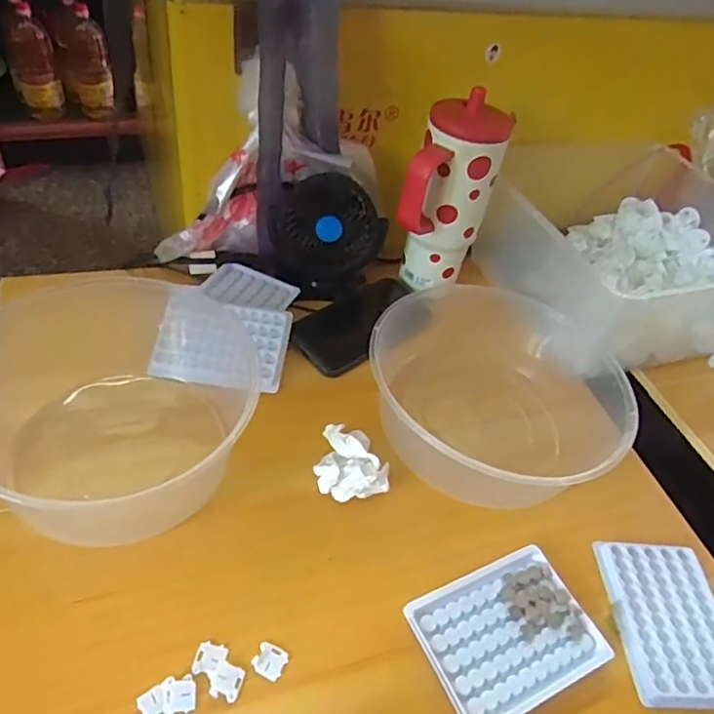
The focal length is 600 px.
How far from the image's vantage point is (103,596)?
438mm

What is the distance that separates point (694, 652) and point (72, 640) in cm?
46.4

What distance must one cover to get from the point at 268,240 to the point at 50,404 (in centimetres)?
27.8

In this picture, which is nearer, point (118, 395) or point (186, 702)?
point (186, 702)

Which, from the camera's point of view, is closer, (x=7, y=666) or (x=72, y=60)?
(x=7, y=666)

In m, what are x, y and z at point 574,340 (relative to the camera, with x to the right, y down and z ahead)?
(0.237, -0.018, 0.652)

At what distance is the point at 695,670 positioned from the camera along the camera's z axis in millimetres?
457

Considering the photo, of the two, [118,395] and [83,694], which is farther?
[118,395]

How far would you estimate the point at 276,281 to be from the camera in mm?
685

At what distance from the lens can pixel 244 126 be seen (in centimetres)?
60.8

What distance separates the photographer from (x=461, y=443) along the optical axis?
0.645m

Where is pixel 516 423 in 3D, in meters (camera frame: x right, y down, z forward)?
(0.165, 0.069, 0.619)

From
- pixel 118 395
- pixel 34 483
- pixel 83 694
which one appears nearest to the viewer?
pixel 83 694

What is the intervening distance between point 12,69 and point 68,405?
5.733ft

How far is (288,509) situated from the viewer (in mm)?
506

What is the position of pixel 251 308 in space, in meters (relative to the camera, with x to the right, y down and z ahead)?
(-0.112, -0.051, 0.631)

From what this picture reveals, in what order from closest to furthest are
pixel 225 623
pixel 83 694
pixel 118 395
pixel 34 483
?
pixel 83 694
pixel 225 623
pixel 34 483
pixel 118 395

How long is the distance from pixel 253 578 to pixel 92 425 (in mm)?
208

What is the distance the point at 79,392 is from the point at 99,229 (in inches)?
53.21

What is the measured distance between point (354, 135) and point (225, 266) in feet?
0.682

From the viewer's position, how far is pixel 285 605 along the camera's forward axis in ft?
1.469

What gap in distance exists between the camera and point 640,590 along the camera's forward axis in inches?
19.54

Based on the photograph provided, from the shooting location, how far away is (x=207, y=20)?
1.758 feet
